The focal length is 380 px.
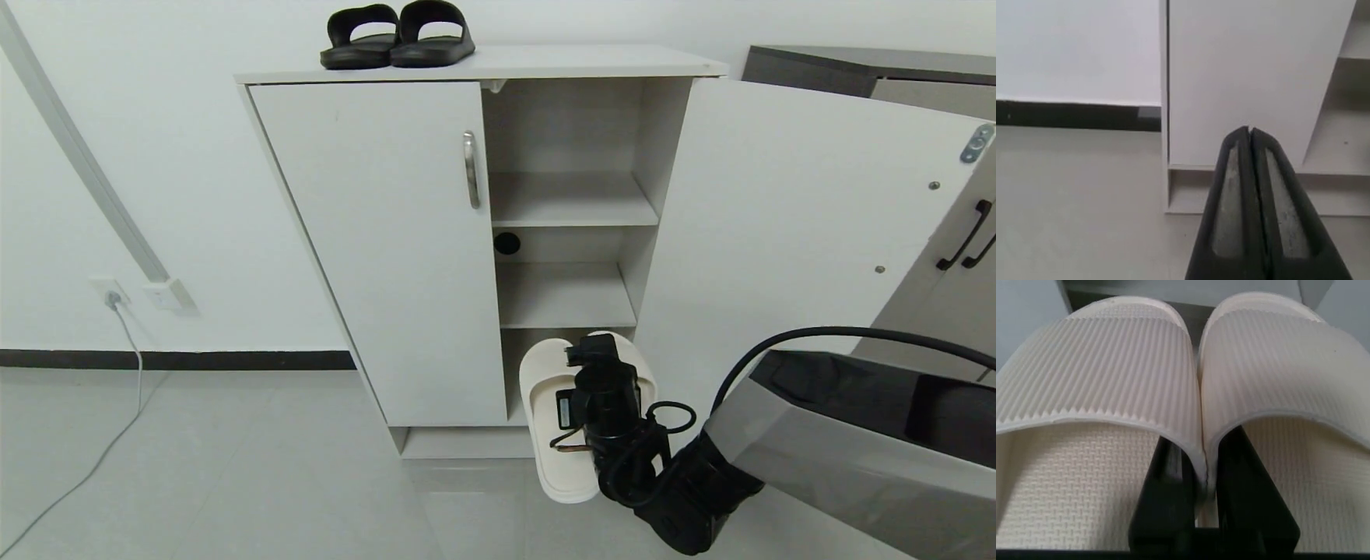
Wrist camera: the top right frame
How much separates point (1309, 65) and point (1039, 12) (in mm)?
581

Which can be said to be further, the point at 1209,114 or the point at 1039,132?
the point at 1039,132

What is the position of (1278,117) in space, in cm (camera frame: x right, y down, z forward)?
(16.8, -3.9, 65.8)

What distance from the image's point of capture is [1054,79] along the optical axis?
0.940 m

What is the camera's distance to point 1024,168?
2.987 ft

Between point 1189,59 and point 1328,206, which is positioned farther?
point 1328,206

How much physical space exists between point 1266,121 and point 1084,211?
0.433 metres

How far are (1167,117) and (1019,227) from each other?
1.304ft

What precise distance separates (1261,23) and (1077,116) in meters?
0.588

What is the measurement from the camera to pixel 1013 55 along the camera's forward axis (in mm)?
908

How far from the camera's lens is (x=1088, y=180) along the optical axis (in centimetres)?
88.8

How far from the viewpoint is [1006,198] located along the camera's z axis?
0.848 m

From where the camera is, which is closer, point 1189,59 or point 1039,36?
point 1189,59

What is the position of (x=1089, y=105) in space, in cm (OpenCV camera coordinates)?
(-23.0, -8.3, 97.1)

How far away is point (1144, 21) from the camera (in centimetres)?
85.1

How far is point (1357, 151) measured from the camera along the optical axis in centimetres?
79.3

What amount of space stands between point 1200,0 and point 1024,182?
23.10 inches

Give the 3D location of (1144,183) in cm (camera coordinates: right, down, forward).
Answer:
(-8.8, 9.9, 88.1)

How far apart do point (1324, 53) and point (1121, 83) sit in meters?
0.517

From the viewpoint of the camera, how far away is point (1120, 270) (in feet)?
2.387

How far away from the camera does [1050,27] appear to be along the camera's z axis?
0.866 m
